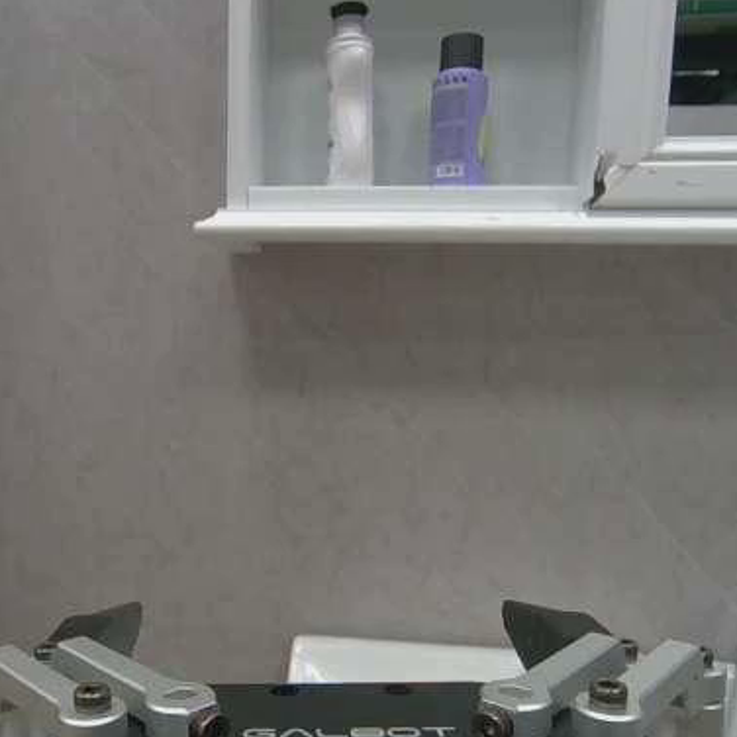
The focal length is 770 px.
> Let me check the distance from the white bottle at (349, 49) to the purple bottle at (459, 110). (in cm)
around 9.9 cm
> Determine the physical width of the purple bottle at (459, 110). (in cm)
around 4.3 cm
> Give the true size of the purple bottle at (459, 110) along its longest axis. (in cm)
around 11.7 cm
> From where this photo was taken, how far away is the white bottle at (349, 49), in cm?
around 60.2 cm
